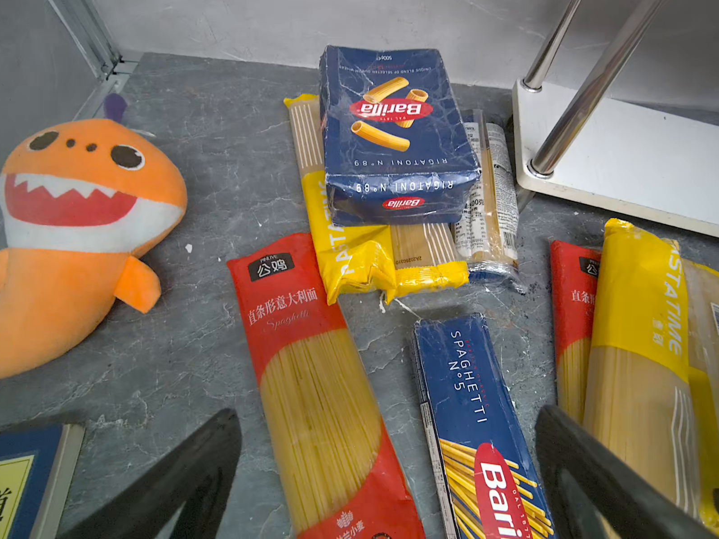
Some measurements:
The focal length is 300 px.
The wide Barilla box located at [402, 161] vs. the red-ended bag located at [339, 468]: which is farther from the gripper fingertips?
The wide Barilla box
Seen from the wrist camera, is moving the wide Barilla box located at [402, 161] toward the orange shark plush a move to the right or to the left?
Left
Picture-wise, does getting the red-ended bag located at [339, 468] to the orange shark plush require moving it down or up?
Up
